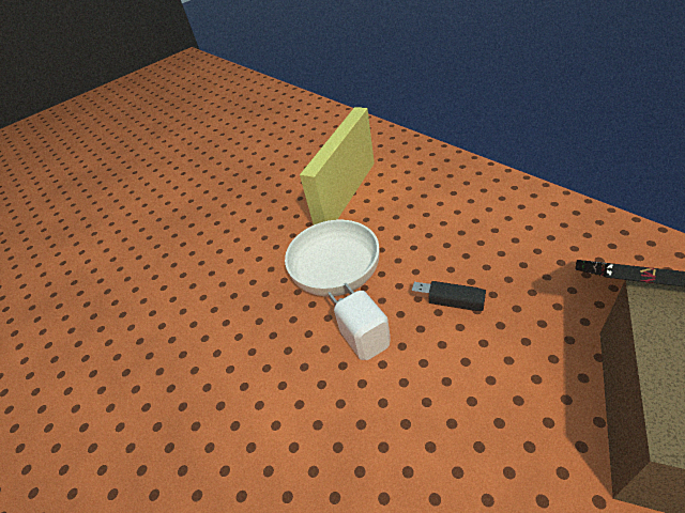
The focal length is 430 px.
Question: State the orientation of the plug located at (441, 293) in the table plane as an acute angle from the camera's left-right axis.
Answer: Around 19°

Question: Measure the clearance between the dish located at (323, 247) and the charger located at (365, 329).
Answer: Around 0.4 cm

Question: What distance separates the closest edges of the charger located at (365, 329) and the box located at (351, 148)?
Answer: Around 7.9 cm

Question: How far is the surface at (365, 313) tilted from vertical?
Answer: Around 90°

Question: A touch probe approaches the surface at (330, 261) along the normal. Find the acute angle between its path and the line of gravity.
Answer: Around 0°

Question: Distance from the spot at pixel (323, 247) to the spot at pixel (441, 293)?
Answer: Around 10.5 cm

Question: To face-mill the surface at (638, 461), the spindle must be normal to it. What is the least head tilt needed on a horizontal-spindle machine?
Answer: Around 0°

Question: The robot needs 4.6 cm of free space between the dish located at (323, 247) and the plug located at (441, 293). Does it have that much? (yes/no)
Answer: No

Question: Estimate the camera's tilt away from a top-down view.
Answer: Around 45°

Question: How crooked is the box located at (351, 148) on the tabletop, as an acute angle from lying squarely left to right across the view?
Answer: Around 65°

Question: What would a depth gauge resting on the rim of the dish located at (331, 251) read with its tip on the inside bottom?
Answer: Around 1.5 cm

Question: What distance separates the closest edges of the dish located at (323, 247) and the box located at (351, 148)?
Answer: Around 0.5 cm

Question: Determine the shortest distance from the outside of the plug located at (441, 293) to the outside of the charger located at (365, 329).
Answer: Around 3.3 cm

